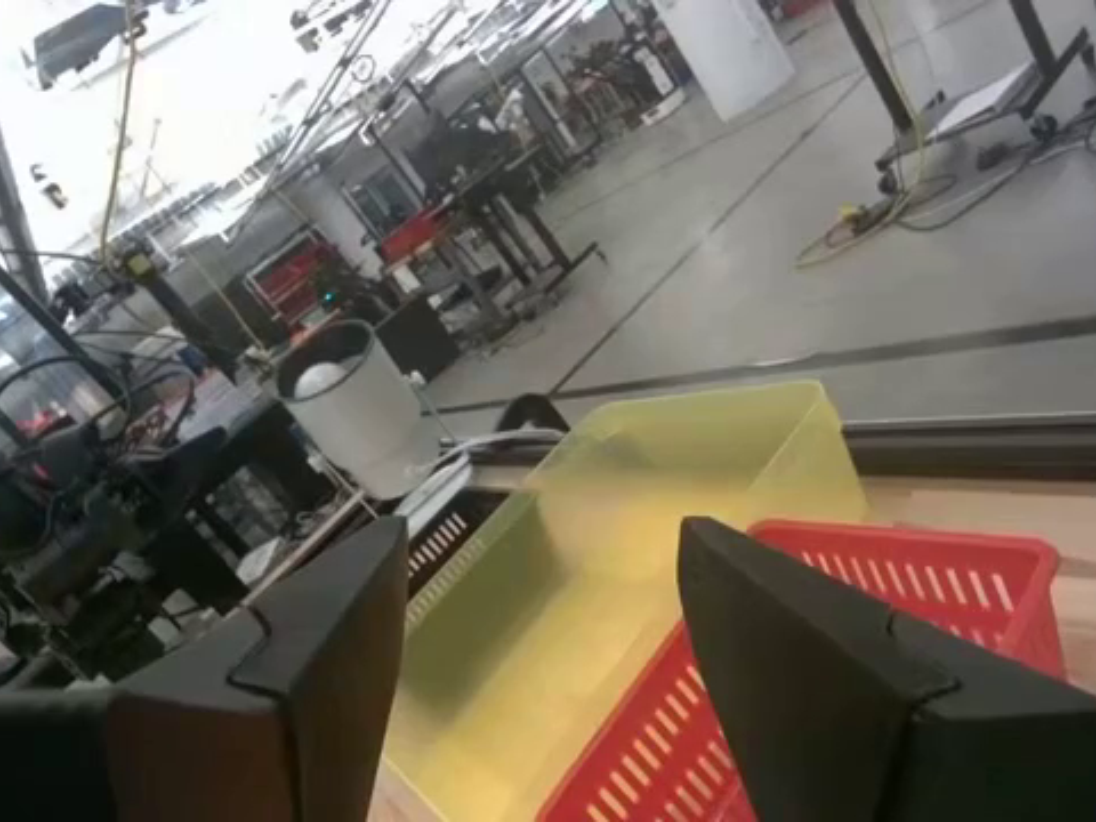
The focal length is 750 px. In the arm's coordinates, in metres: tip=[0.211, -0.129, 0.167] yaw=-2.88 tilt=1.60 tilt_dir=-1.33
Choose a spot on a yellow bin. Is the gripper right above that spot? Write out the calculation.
Yellow bin: pixel (658, 526)
Spot straight below the gripper: below the image
Error right in the image ≈ -0.003 m
Error up in the image ≈ 0.320 m
Image right, in the arm's axes = (cos(yaw), sin(yaw)) = (cos(-2.88), sin(-2.88)) = (-0.966, -0.259)
Image up, in the arm's axes = (-sin(yaw), cos(yaw)) = (0.259, -0.966)
Move = error right × image right + error up × image up = -0.003 × (-0.966, -0.259) + 0.320 × (0.259, -0.966) = (0.086, -0.308) m
New position = tip + move = (0.211, -0.129) + (0.086, -0.308) = (0.297, -0.437) m
Length of the move = √(0.086² + (-0.308)²) = 0.320 m
Lined up (within 0.02 m)? 0.320 ≥ 0.02, so no
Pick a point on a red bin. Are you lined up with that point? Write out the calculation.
Red bin: pixel (978, 585)
Spot straight below the gripper: below the image
Error right in the image ≈ 0.084 m
Error up in the image ≈ 0.111 m
Image right, in the arm's axes = (cos(yaw), sin(yaw)) = (cos(-2.88), sin(-2.88)) = (-0.966, -0.259)
Image up, in the arm's axes = (-sin(yaw), cos(yaw)) = (0.259, -0.966)
Move = error right × image right + error up × image up = 0.084 × (-0.966, -0.259) + 0.111 × (0.259, -0.966) = (-0.052, -0.129) m
New position = tip + move = (0.211, -0.129) + (-0.052, -0.129) = (0.159, -0.258) m
Length of the move = √((-0.052)² + (-0.129)²) = 0.139 m
Lined up (within 0.02 m)? 0.139 ≥ 0.02, so no
